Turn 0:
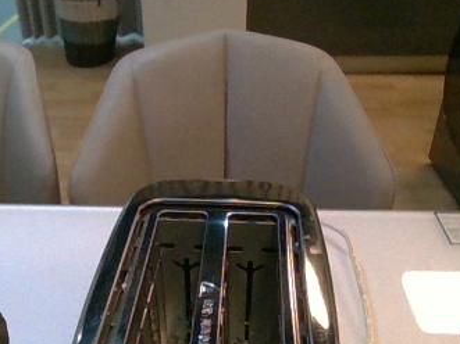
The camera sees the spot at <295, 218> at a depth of 42.3 centimetres.
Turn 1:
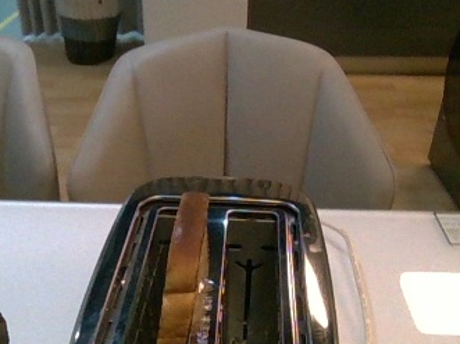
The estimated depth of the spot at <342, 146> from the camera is 88.2 centimetres.
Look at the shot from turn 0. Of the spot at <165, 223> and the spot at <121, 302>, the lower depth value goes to the spot at <121, 302>.
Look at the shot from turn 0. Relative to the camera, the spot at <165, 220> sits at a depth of 42.8 centimetres.
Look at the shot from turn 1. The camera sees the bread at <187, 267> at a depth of 32.7 centimetres.
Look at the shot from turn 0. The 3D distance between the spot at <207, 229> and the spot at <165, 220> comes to 3.5 centimetres.
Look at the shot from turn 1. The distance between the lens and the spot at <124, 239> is 39.4 centimetres.
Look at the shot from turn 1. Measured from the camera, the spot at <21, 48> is 92.9 centimetres away.
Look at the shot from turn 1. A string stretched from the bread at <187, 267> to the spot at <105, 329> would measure 6.0 centimetres.
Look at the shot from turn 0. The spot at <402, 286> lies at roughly 64.7 centimetres from the camera.
